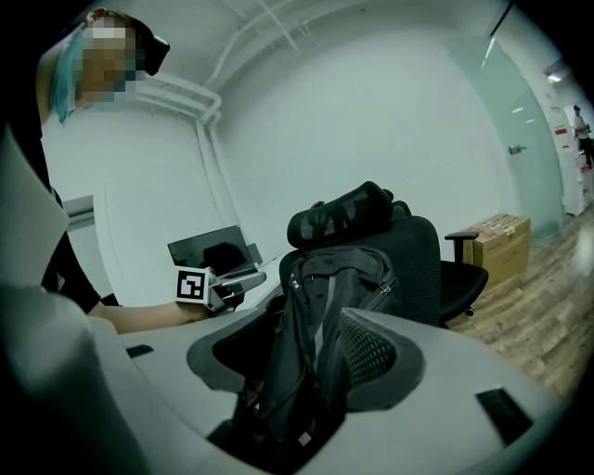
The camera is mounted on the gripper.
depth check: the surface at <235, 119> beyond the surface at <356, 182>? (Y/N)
Y.

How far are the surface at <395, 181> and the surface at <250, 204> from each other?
1.61 metres.

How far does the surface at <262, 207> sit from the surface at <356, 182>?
1.07 metres.

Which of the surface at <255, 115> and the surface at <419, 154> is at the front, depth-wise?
The surface at <419, 154>.

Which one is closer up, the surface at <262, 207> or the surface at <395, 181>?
The surface at <395, 181>.

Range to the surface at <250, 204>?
1.66 metres.

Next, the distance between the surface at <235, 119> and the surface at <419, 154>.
2.26 metres.

